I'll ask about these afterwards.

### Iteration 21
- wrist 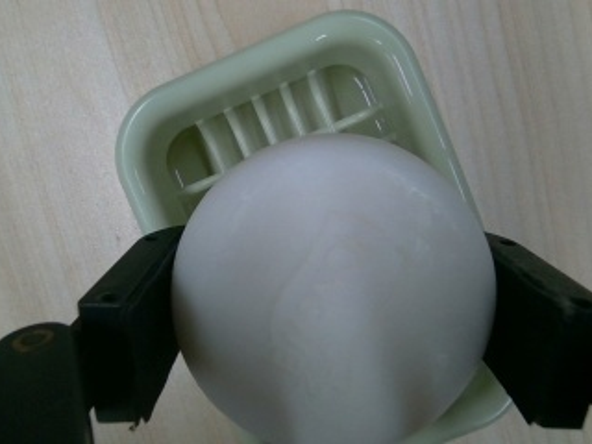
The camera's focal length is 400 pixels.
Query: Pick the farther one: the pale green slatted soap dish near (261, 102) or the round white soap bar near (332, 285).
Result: The pale green slatted soap dish is more distant.
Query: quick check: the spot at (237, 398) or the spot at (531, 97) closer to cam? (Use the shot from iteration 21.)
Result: It looks like the spot at (237, 398) is nearer.

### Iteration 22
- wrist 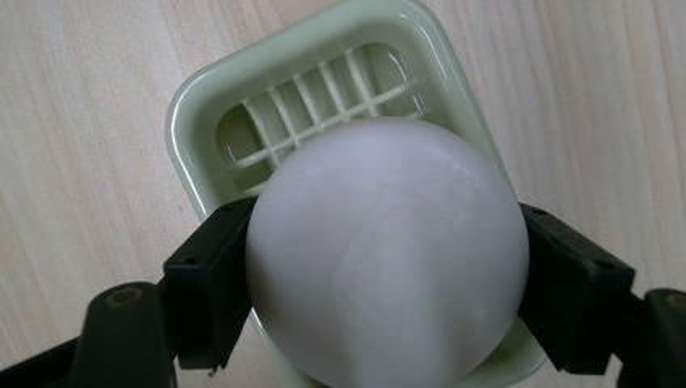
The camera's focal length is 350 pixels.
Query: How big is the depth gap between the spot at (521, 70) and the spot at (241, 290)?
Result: Just about 2.0 in.
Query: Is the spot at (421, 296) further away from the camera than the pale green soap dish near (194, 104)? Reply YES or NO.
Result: NO
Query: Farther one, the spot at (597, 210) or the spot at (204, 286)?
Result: The spot at (597, 210), by depth.
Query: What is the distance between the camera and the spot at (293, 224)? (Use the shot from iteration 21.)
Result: 2.6 in.
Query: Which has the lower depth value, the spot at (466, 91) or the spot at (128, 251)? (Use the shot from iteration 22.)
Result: Looks like the spot at (466, 91).

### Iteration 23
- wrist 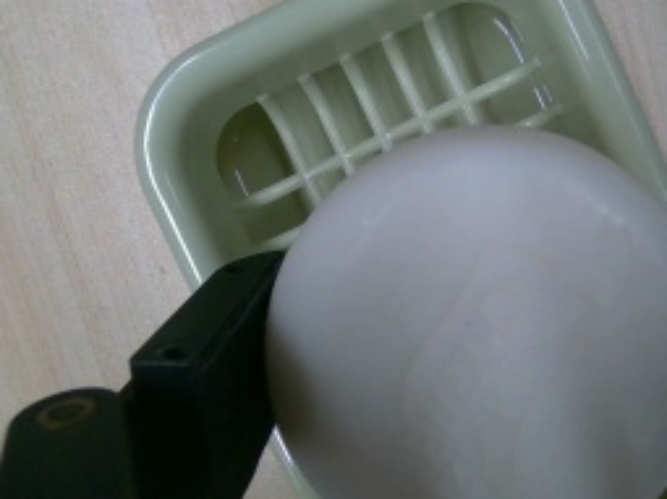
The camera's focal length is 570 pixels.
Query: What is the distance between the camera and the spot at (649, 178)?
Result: Approximately 3.6 in.
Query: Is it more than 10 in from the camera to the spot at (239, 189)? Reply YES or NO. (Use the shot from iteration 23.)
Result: NO
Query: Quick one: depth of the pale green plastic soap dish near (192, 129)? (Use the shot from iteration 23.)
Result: Estimated at 4.1 in.
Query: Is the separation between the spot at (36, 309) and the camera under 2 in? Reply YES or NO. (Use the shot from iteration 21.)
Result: NO
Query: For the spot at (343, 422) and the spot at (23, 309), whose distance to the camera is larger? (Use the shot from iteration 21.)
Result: Probably the spot at (23, 309).
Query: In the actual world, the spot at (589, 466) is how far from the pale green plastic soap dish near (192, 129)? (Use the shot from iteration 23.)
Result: Roughly 3.3 in in a straight line.
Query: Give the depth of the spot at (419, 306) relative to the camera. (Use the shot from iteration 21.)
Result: I'd say 2.7 in.
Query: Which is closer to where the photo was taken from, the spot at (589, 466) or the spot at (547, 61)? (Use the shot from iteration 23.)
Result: It's the spot at (589, 466).
